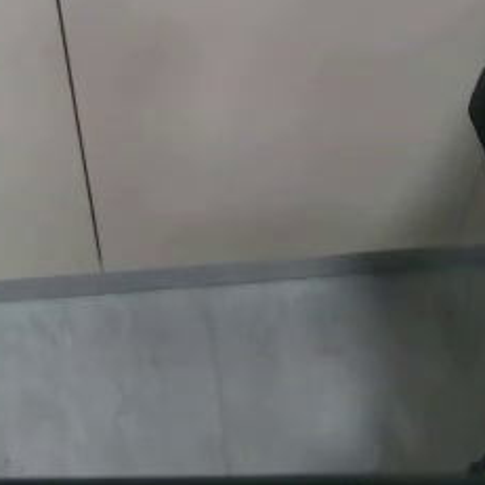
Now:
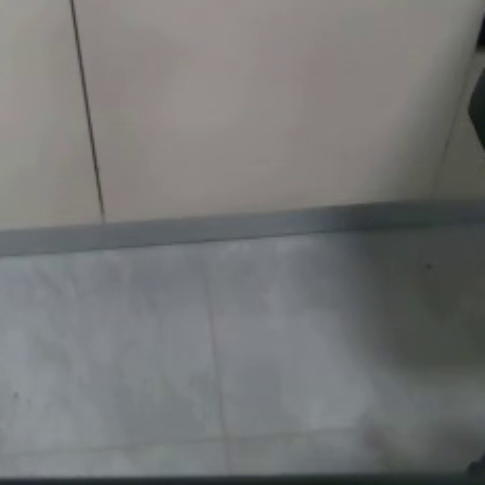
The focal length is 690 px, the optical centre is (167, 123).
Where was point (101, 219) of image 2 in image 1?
[99, 268]
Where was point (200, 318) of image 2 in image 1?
[205, 370]
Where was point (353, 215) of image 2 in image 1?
[368, 255]
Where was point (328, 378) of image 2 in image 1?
[343, 439]
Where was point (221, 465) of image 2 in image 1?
out of view
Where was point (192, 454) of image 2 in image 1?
out of view
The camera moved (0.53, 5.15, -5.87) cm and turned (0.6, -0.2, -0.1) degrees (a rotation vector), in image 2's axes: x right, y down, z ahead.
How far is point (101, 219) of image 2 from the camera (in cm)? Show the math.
Match in image 1: (99, 268)
Lens distortion: small
With the camera's turn undone = (99, 268) rotated by (-0.6, 0.2, 0.1) degrees = (101, 275)
Shift in y = 275 - 219 = 56 px
Pixels from centre = 275 - 123 = 152 px
Depth = (focal length * move down - pixels from centre * move ahead) / shift = (690 * 5.15 - 152 * (-5.87)) / 56 = (3553.5 - (-892.24)) / 56 = 4445.74 / 56 = 79.4 cm
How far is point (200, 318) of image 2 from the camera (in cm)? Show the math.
Match in image 1: (205, 370)
Lens distortion: small
With the camera's turn undone = (205, 370) rotated by (-0.6, 0.2, 0.1) degrees = (207, 378)
Shift in y = 378 - 318 = 60 px
Pixels from centre = 378 - 123 = 255 px
Depth = (focal length * move down - pixels from centre * move ahead) / shift = (690 * 5.15 - 255 * (-5.87)) / 60 = (3553.5 - (-1496.85)) / 60 = 5050.35 / 60 = 84.2 cm
